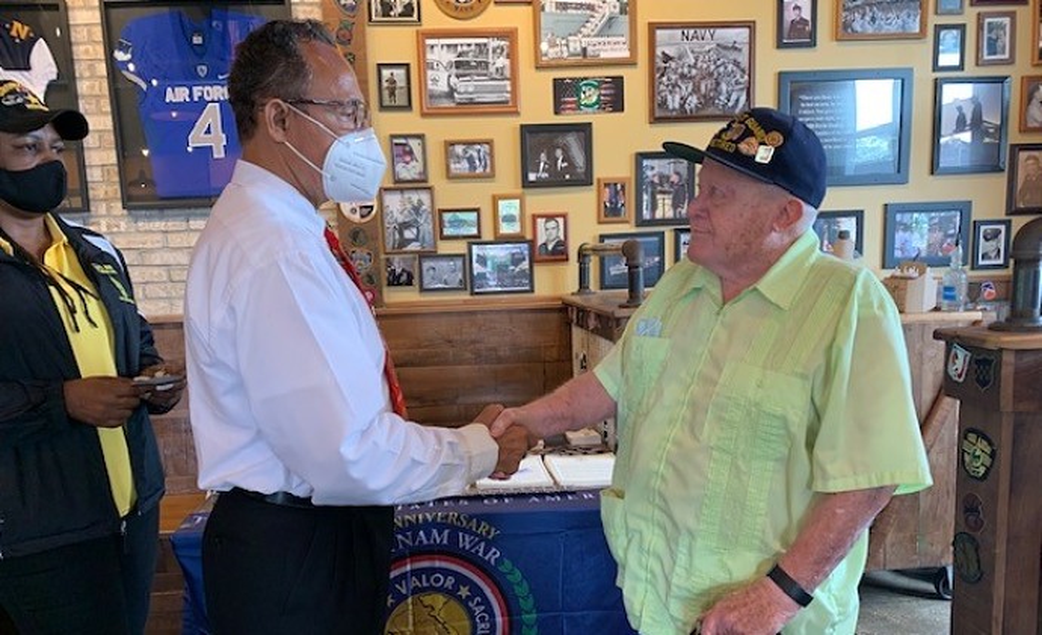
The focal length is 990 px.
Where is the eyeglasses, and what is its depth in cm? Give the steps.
Position in the image: (342, 111)
Opposite edges: (286, 100), (367, 117)
Size in pixels = √((367 - 286)² + (117 - 100)²) = 83 px
Real size ≈ 12.9 cm
Depth = focal length × real size / size in pixels = 990 × 12.9 / 83 = 153.9 cm
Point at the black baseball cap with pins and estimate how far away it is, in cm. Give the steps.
Position in the image: (766, 151)
Opposite edges: (662, 144), (825, 167)
Size in pixels = √((825 - 662)² + (167 - 144)²) = 165 px
Real size ≈ 25.1 cm
Depth = focal length × real size / size in pixels = 990 × 25.1 / 165 = 150.6 cm
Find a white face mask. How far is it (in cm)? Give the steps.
Position in the image: (349, 164)
Opposite edges: (290, 105), (376, 192)
Size in pixels = √((376 - 290)² + (192 - 105)²) = 122 px
Real size ≈ 19.5 cm
Depth = focal length × real size / size in pixels = 990 × 19.5 / 122 = 158.2 cm
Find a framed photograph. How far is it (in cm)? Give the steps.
Position in the image: (855, 120)
Opposite edges: (783, 71), (908, 164)
Size in pixels = √((908 - 783)² + (164 - 71)²) = 156 px
Real size ≈ 53.3 cm
Depth = focal length × real size / size in pixels = 990 × 53.3 / 156 = 338.2 cm
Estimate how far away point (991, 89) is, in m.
3.389
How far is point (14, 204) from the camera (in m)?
1.836
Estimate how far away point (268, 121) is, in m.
1.489
